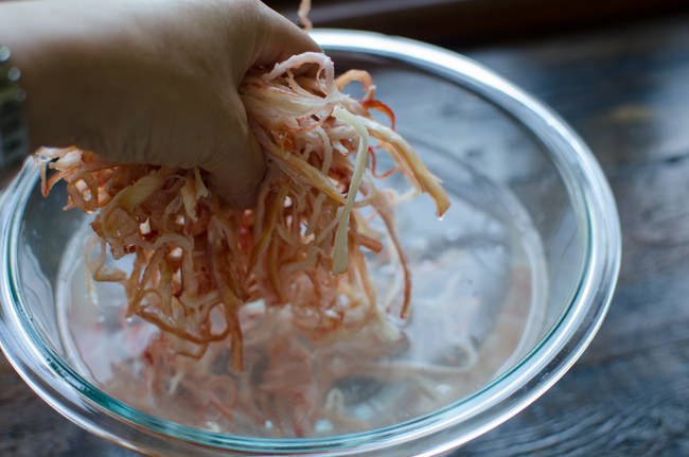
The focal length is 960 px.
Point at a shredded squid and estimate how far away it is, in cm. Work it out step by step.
Position in the image: (259, 238)
Edge pixels: (87, 263), (424, 168)
Size in the image = sqrt((424 - 87)^2 + (263 - 168)^2) = 350 px
Actual size ≈ 13.0 cm
Depth = focal length * actual size / size in the image = 960 * 13.0 / 350 = 35.7 cm
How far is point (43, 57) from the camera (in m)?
0.269
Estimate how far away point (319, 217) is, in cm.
35.6
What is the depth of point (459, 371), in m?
0.394
